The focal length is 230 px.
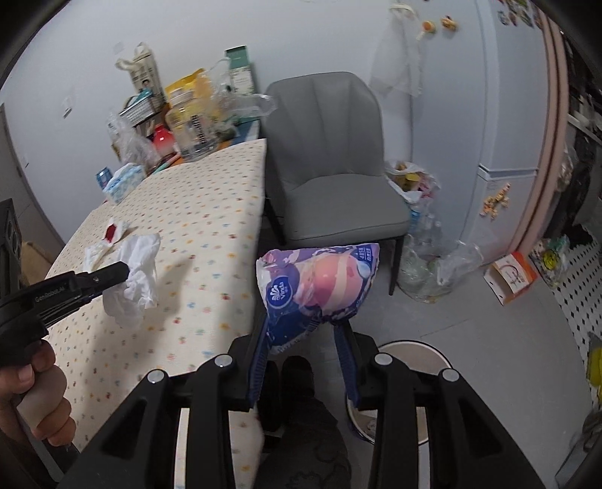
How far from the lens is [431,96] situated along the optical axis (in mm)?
688

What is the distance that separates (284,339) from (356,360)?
3.4cm

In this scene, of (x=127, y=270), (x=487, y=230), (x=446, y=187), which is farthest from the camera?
(x=446, y=187)

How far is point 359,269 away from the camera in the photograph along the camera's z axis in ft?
0.297

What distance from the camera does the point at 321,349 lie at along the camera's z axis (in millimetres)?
900

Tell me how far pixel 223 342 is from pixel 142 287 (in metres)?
0.093

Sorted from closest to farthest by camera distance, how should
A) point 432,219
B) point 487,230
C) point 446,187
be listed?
point 487,230
point 446,187
point 432,219

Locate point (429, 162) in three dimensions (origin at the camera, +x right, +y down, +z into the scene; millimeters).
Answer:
(624, -464, 931)

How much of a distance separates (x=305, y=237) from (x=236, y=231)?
0.444m

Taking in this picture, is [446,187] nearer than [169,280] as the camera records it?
No

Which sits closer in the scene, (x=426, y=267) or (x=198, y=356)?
(x=198, y=356)

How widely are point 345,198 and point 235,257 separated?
2.132 feet

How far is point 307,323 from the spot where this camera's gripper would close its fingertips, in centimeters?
3.6

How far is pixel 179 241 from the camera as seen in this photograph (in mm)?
297

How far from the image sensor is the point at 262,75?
2.518ft

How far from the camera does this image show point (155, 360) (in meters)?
0.172

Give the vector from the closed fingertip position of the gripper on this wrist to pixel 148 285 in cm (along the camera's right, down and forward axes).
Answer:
(-14.2, -1.1, 4.9)

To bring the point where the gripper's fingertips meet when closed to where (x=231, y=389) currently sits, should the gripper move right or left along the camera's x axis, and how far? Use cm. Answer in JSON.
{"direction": "left", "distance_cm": 2.4}

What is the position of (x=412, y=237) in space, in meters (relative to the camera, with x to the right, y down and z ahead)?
(0.455, -0.084, 0.869)

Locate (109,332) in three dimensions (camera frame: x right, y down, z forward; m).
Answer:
(-0.237, 0.092, 0.202)

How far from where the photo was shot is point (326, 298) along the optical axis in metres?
0.089

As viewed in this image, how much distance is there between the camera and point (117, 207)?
50.9 cm

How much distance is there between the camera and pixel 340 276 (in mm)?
89

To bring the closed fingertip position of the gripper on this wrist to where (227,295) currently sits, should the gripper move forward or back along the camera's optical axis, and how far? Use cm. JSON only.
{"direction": "forward", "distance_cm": 9.4}

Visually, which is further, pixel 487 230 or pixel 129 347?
pixel 487 230

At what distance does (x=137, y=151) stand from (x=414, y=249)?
1.154 metres

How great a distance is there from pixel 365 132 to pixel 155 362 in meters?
0.966
